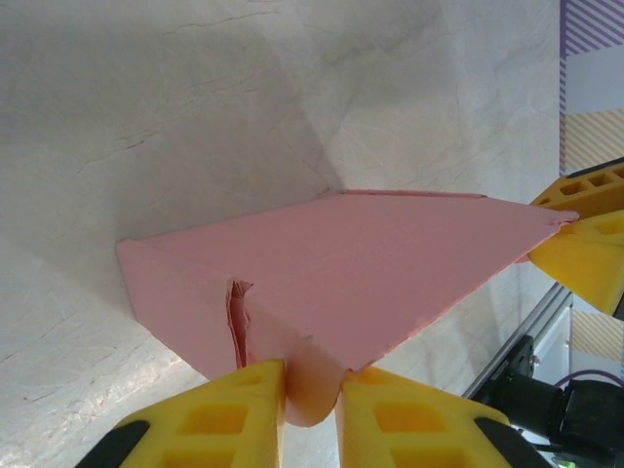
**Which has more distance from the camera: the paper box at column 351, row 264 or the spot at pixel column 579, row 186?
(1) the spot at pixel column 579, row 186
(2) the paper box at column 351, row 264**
1

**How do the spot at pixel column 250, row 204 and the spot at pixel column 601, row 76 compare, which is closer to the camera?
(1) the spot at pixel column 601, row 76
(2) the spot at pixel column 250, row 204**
2

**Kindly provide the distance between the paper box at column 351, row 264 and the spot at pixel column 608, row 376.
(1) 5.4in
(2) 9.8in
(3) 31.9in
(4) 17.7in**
3

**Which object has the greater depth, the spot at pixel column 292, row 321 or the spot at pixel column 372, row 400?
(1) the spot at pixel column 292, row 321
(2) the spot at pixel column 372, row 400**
1

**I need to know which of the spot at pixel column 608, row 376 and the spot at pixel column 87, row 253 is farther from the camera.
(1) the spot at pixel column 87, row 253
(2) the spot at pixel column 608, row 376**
2

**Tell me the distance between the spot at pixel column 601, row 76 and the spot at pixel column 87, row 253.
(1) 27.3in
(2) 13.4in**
1

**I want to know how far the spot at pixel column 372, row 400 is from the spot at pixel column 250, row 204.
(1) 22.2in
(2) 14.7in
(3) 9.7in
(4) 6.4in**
4

